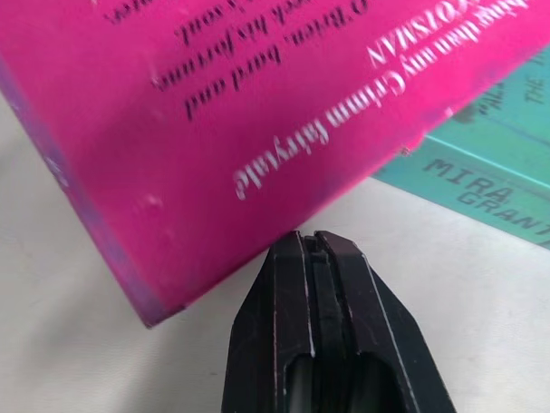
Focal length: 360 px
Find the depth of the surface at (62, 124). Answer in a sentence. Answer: Measured from the camera, the surface at (62, 124) is 0.086 metres away.
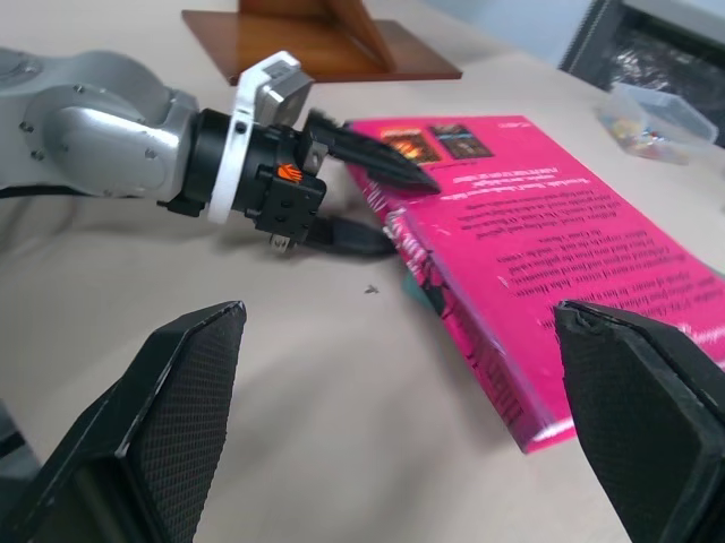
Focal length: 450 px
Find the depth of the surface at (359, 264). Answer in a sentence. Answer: Measured from the camera, the surface at (359, 264) is 0.282 metres away.
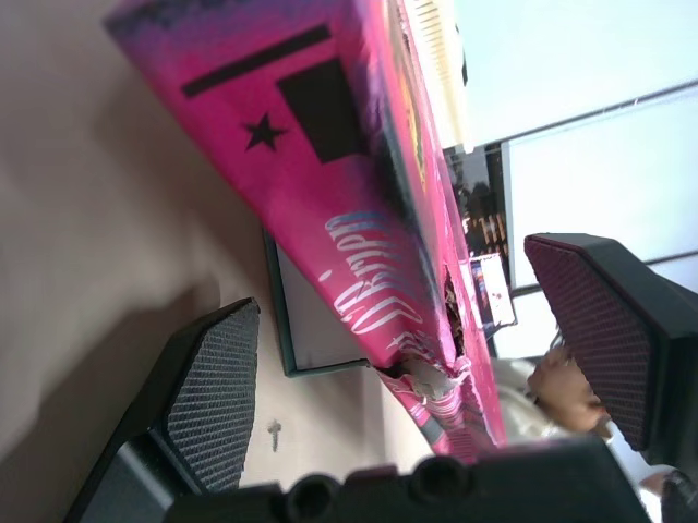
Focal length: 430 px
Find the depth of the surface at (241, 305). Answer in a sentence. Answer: Measured from the camera, the surface at (241, 305) is 0.096 metres away.
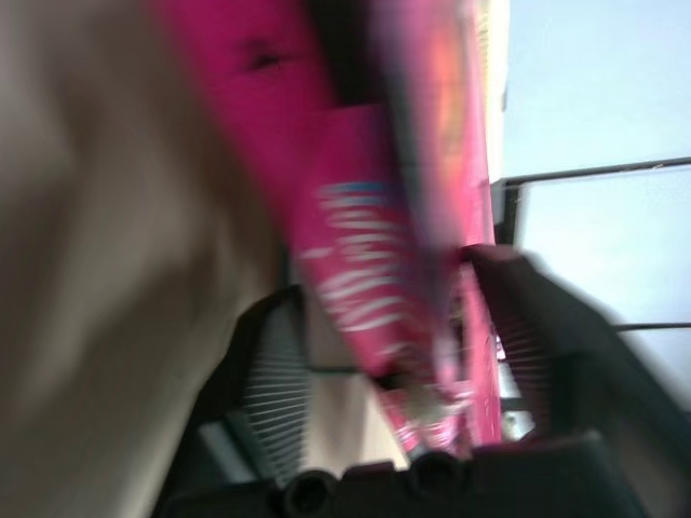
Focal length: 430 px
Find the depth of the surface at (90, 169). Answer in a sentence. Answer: Measured from the camera, the surface at (90, 169) is 0.080 metres away.
